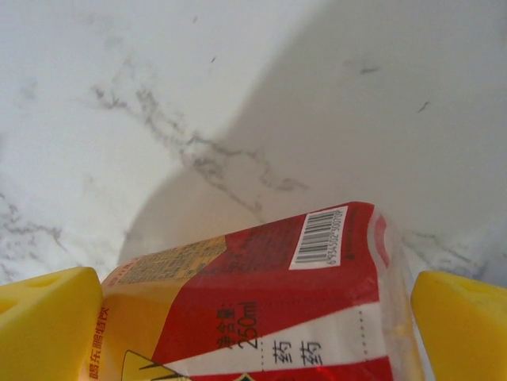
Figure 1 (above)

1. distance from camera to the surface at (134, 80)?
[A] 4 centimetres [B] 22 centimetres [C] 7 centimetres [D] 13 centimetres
D
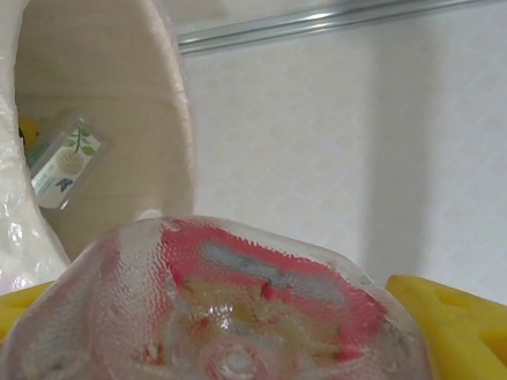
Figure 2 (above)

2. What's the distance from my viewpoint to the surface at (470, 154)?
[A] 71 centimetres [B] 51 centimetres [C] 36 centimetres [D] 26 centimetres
A
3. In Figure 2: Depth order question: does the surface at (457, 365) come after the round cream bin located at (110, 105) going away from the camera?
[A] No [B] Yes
A
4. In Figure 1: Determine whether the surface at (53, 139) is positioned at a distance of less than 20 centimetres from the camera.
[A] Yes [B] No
A
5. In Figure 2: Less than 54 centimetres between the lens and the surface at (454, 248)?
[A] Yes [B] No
B
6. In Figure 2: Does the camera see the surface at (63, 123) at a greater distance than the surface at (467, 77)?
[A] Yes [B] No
B
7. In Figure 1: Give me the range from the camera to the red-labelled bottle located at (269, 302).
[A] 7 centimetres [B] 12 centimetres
A
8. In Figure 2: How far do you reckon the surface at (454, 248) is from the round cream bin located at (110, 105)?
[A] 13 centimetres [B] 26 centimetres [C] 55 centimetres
C
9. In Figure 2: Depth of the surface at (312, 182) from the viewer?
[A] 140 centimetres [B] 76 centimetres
B
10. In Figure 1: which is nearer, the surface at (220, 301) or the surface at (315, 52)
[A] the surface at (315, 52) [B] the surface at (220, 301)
B
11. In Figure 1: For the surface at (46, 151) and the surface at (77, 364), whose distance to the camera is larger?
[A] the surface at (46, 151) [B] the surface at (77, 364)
A
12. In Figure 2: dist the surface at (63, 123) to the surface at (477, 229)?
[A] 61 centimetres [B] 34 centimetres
A
